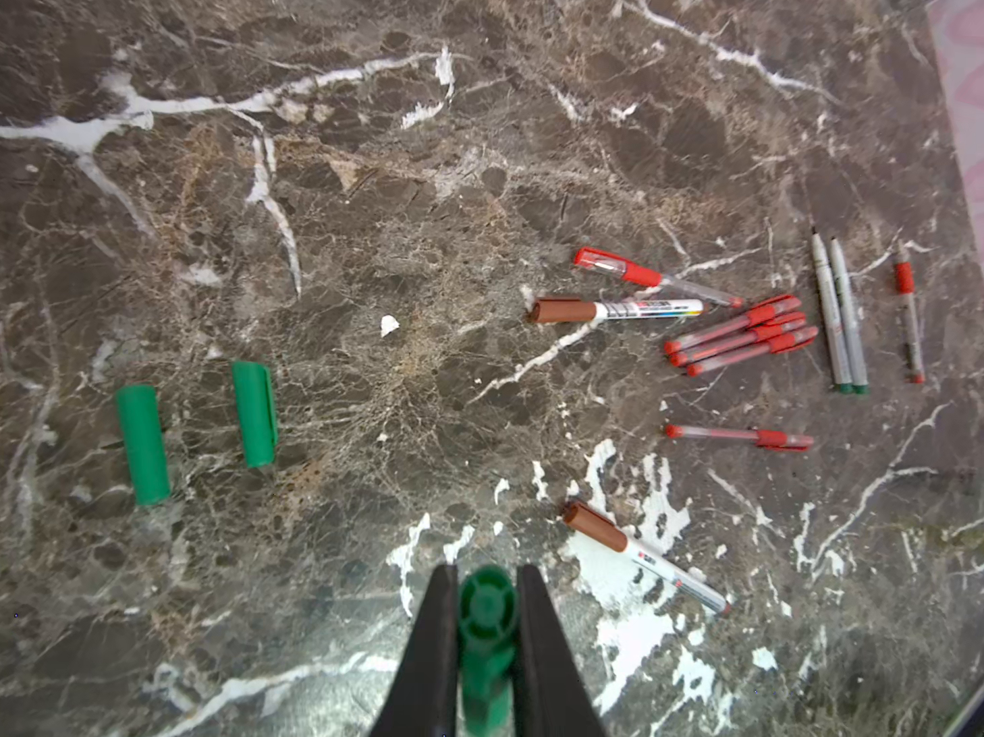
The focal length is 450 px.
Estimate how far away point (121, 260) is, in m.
0.18
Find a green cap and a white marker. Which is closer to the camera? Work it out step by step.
Green cap: pixel (138, 401), depth ≈ 17.1 cm
White marker: pixel (818, 243), depth ≈ 39.2 cm
Comparison: 17.1 < 39.2
Closer: green cap
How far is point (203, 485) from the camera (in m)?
0.19
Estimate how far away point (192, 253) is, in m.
0.20
